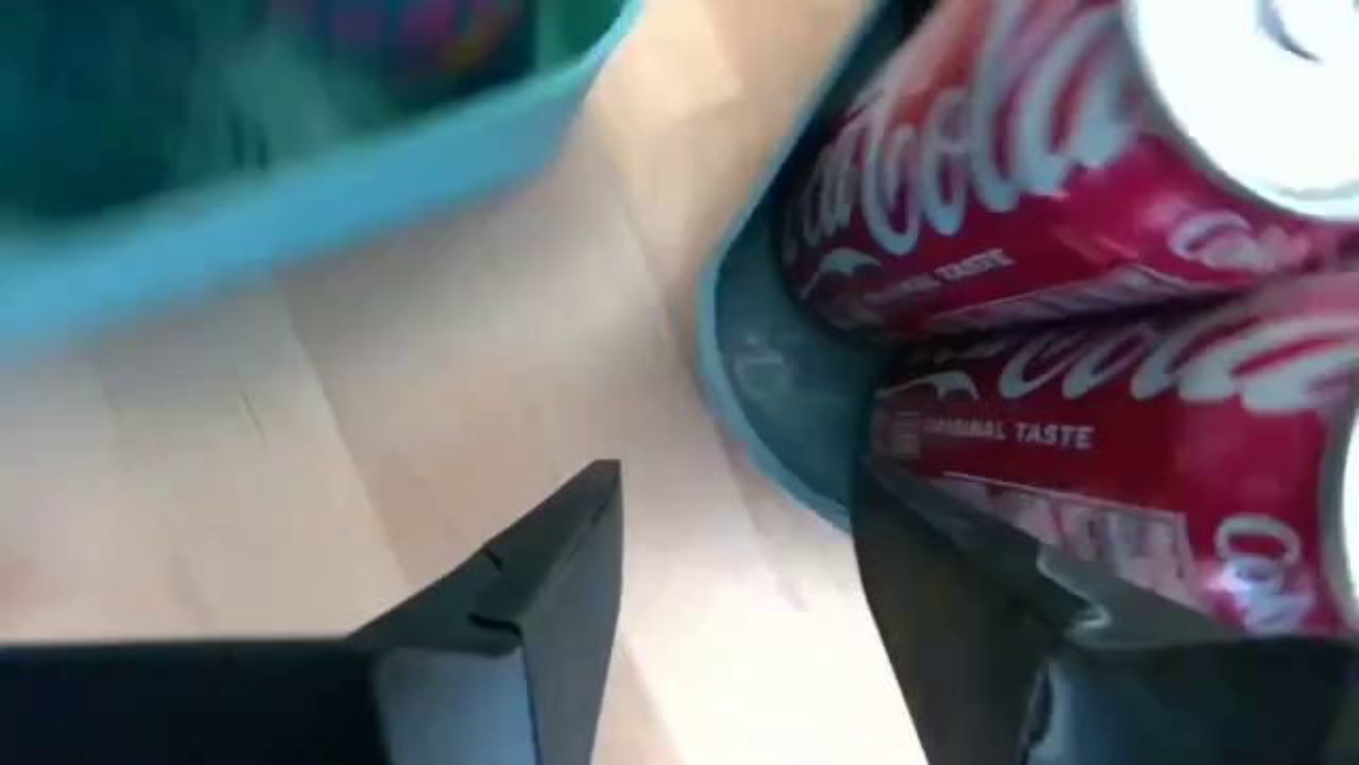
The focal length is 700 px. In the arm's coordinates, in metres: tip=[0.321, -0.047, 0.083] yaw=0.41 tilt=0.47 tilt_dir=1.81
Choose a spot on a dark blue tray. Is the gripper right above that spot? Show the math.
Dark blue tray: at (748, 404)
Where the gripper would land: (685, 479)
Offset right in the picture ≈ 0.018 m
Offset up in the picture ≈ 0.022 m
Picture right, in the arm's axes = (cos(yaw), sin(yaw)) = (cos(0.41), sin(0.41)) = (0.917, 0.399)
Picture up, in the arm's axes = (-sin(yaw), cos(yaw)) = (-0.399, 0.917)
Move = offset right · picture right + offset up · picture up = 0.018 · (0.917, 0.399) + 0.022 · (-0.399, 0.917) = (0.008, 0.027) m
Target = tip + move = (0.321, -0.047) + (0.008, 0.027) = (0.329, -0.020) m
Distance to move = √(0.008² + 0.027²) = 0.028 m
Lined up (within 0.02 m)? 0.028 ≥ 0.02, so no
